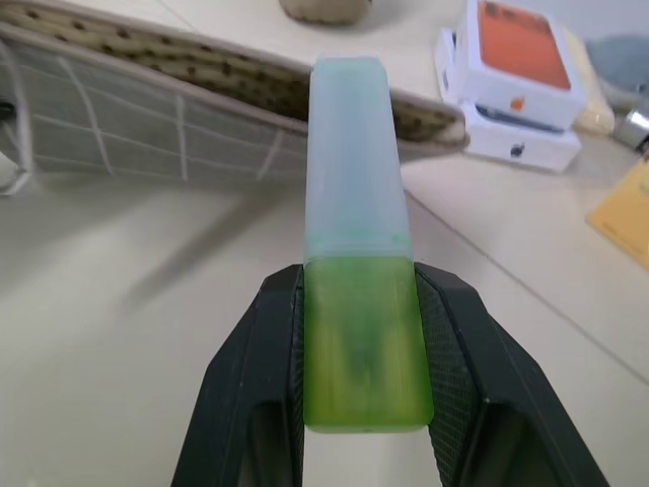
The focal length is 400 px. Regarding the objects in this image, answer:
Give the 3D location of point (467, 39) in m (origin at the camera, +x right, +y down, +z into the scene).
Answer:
(0.124, -0.172, 0.335)

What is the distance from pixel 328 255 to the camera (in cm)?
9.0

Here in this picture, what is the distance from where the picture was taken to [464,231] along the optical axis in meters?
0.268

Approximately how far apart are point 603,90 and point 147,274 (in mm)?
424

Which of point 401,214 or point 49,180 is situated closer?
point 401,214

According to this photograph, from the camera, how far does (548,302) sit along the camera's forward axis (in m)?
0.243

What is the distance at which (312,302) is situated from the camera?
0.085 m

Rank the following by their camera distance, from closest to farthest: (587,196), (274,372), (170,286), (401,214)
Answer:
(274,372) → (401,214) → (170,286) → (587,196)

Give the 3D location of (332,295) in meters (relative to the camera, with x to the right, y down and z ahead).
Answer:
(0.003, 0.011, 0.085)

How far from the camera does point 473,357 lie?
62mm

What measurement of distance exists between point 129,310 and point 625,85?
1.511 ft

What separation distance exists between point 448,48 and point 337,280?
0.359m

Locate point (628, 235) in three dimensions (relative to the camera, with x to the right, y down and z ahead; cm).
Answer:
(21.6, -0.5, 27.9)

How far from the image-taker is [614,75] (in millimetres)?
378

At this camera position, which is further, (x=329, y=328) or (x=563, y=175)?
(x=563, y=175)

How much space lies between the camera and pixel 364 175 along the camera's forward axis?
0.339 ft

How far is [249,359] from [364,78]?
0.317 ft

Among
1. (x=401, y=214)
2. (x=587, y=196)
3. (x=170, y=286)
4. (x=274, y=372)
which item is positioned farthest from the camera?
(x=587, y=196)

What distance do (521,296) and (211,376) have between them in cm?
22.8

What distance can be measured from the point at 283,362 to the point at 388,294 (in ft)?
0.102

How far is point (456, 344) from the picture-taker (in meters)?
0.066

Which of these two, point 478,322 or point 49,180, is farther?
point 49,180

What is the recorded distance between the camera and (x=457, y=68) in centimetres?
32.9
